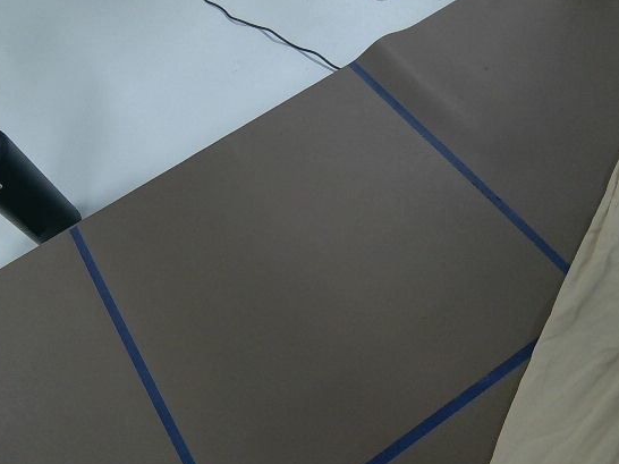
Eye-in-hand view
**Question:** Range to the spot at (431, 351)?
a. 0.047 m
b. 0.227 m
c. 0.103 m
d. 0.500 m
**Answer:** d. 0.500 m

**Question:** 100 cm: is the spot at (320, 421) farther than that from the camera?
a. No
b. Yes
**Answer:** a. No

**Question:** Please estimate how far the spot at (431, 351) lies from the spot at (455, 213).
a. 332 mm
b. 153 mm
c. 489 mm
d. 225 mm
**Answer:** b. 153 mm

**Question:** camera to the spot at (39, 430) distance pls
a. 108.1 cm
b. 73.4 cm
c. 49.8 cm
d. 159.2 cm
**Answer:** c. 49.8 cm

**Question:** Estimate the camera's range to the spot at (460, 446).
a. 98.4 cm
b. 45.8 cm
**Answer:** b. 45.8 cm

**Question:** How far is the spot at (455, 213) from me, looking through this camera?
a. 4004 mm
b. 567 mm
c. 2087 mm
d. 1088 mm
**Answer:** b. 567 mm

